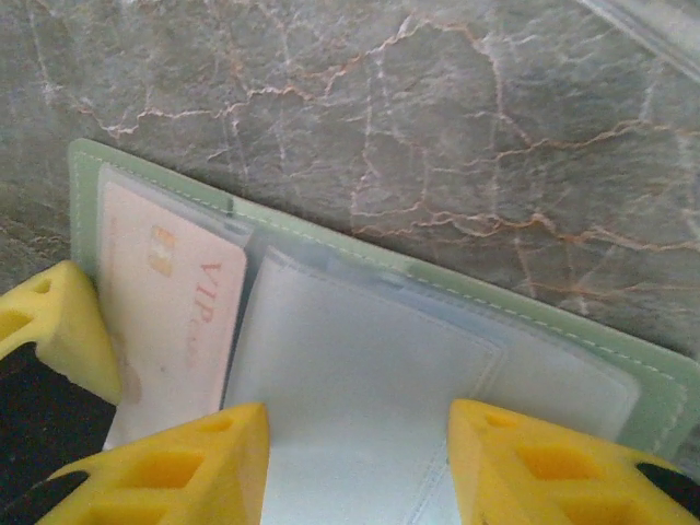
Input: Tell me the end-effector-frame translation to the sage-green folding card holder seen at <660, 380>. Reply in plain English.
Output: That's 2.3 inches right, 0.7 inches up and 0.2 inches back.
